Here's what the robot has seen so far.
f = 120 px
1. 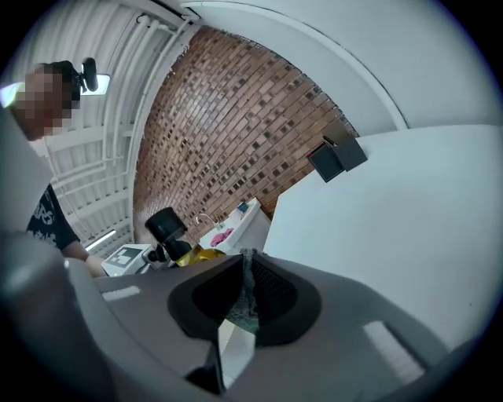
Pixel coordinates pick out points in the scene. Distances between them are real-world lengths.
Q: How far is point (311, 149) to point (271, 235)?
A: about 596mm
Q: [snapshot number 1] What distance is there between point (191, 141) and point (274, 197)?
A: about 870mm
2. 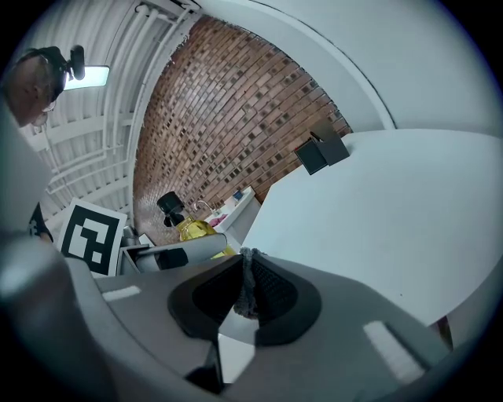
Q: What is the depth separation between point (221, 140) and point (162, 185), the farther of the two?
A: about 582mm
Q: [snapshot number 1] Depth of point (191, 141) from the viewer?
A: about 947mm
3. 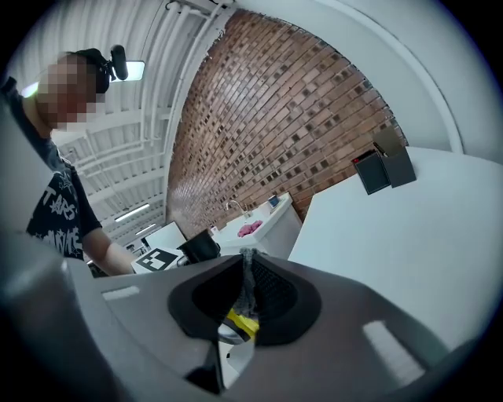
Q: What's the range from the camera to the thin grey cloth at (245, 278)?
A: about 99mm
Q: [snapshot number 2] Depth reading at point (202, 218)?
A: about 1423mm
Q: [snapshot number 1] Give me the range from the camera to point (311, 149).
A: about 664mm
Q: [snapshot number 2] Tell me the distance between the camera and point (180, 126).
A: about 955mm
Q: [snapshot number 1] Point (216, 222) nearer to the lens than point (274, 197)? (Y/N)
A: N
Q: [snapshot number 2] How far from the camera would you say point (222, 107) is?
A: about 761mm
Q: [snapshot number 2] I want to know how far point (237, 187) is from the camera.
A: about 1029mm
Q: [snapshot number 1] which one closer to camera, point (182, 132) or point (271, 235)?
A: point (271, 235)
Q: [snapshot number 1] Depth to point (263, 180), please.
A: about 858mm
